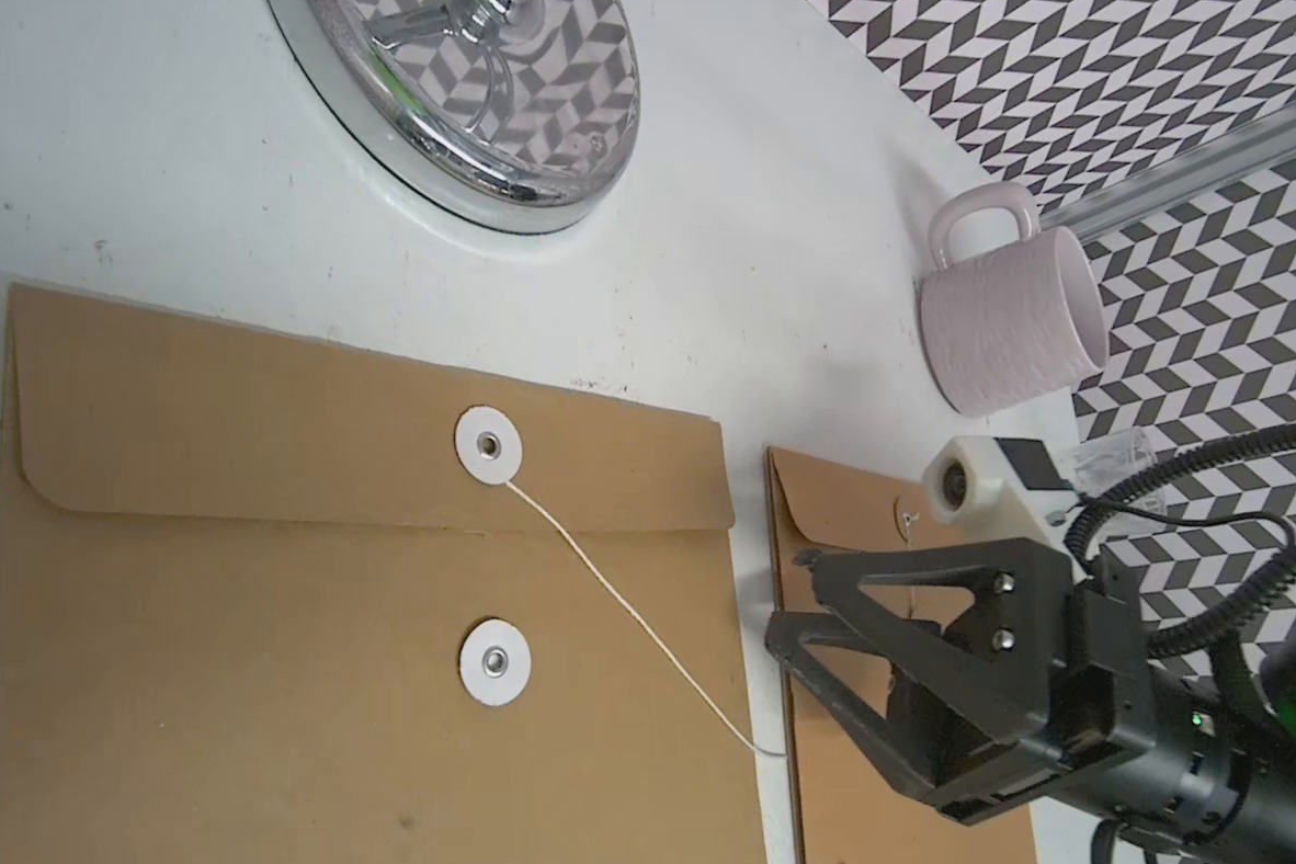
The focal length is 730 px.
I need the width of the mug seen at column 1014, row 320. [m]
0.114

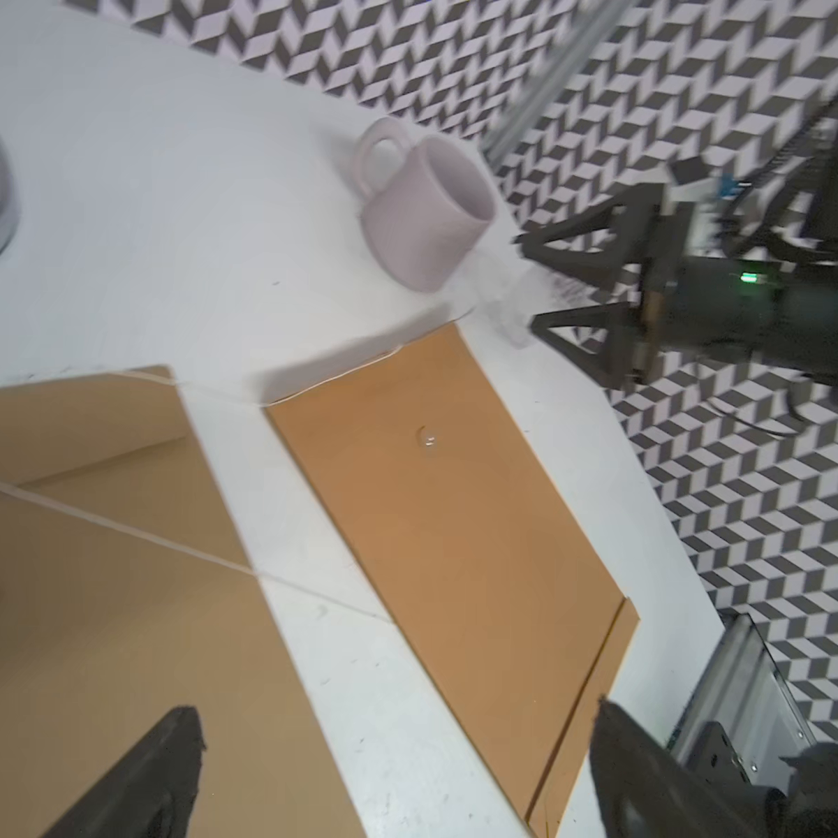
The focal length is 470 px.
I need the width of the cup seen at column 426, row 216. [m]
0.142

